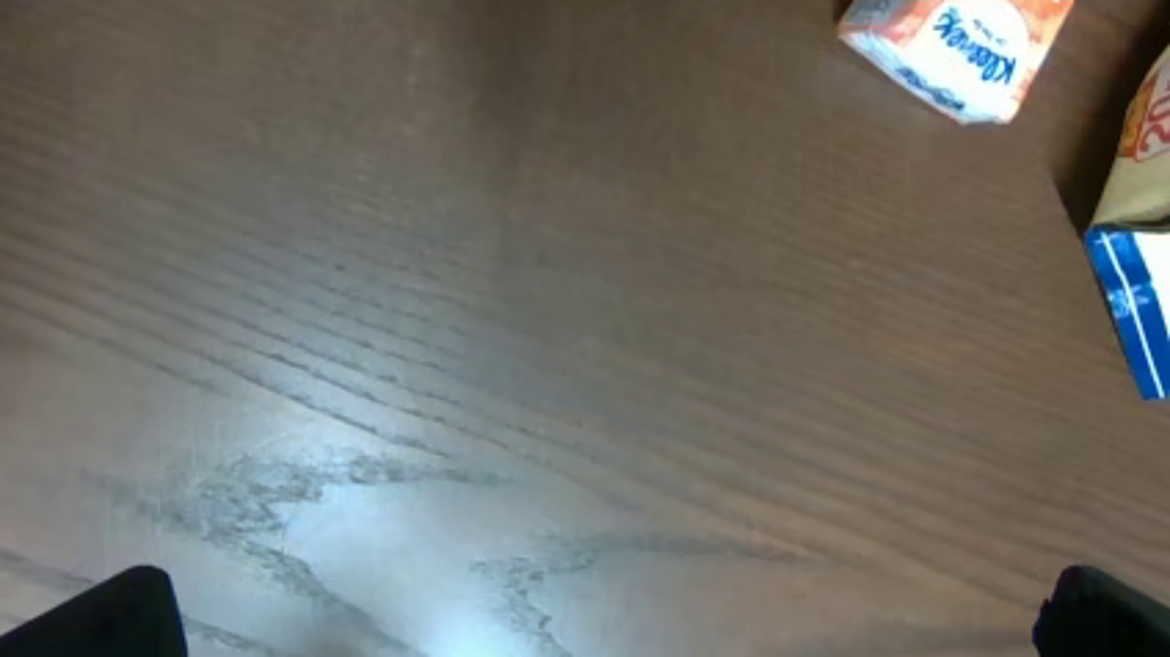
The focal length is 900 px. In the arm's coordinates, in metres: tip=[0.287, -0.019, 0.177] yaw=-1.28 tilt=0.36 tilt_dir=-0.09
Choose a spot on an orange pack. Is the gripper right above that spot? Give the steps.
Orange pack: pixel (956, 15)
Spot straight below the gripper: (513, 341)
Error right in the image ~ 0.119 m
Error up in the image ~ 0.096 m
Image right, in the arm's axes = (cos(yaw), sin(yaw)) = (cos(-1.28), sin(-1.28)) = (0.287, -0.958)
Image up, in the arm's axes = (-sin(yaw), cos(yaw)) = (0.958, 0.287)
Move = error right * image right + error up * image up = 0.119 * (0.287, -0.958) + 0.096 * (0.958, 0.287) = (0.126, -0.086) m
New position = tip + move = (0.287, -0.019) + (0.126, -0.086) = (0.413, -0.105) m
Distance to move = sqrt(0.126**2 + (-0.086)**2) = 0.153 m
Lined up (within 0.02 m)? 0.153 >= 0.02, so no
